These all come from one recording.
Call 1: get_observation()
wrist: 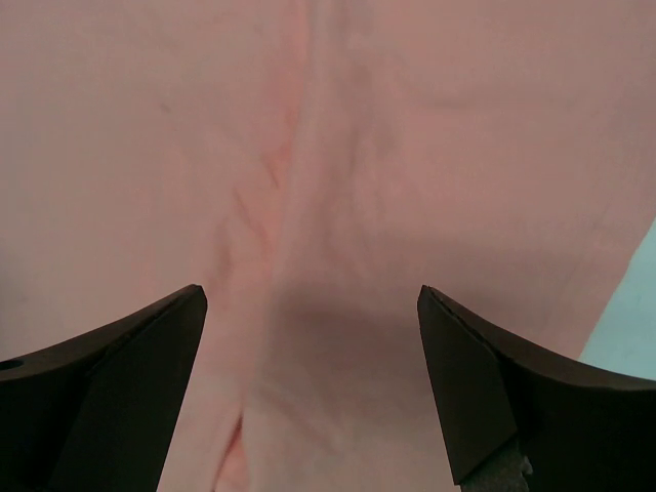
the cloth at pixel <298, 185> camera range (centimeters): 24.1
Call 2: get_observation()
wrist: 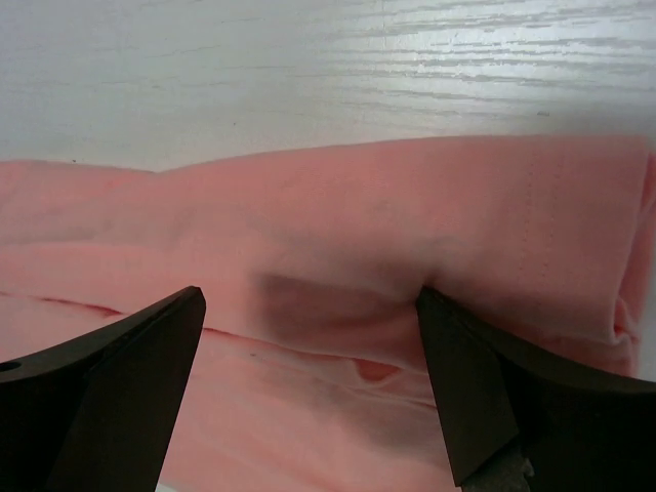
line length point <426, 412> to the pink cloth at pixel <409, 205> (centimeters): 8.3
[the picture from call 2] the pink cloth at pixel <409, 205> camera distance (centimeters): 12.8
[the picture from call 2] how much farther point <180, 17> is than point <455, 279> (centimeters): 3.5
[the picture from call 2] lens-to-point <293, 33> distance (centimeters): 14.2
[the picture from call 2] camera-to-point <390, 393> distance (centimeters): 15.9
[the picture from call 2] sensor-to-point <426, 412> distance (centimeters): 15.5
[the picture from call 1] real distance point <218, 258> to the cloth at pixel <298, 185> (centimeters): 7.0
